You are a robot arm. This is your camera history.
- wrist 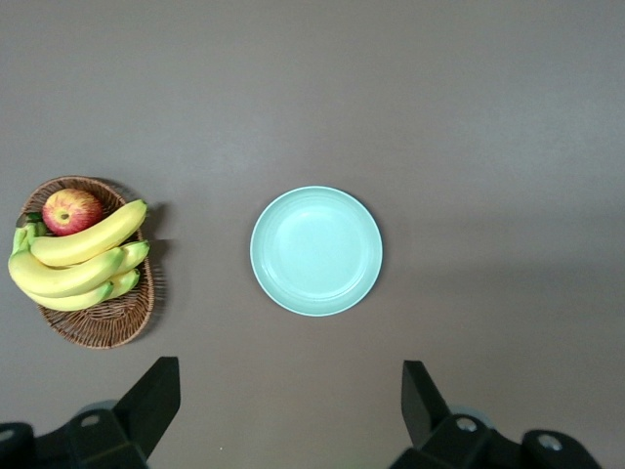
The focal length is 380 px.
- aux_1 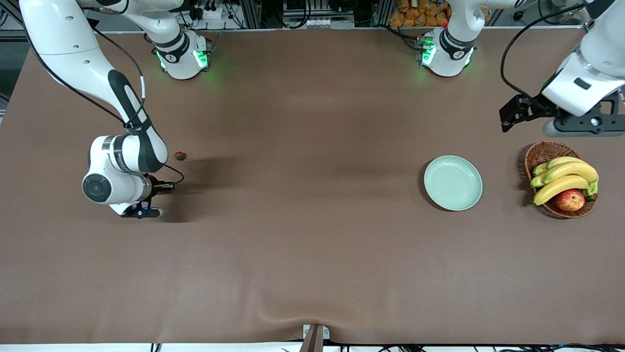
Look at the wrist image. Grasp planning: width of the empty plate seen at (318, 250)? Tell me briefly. Close to 0.201 metres.
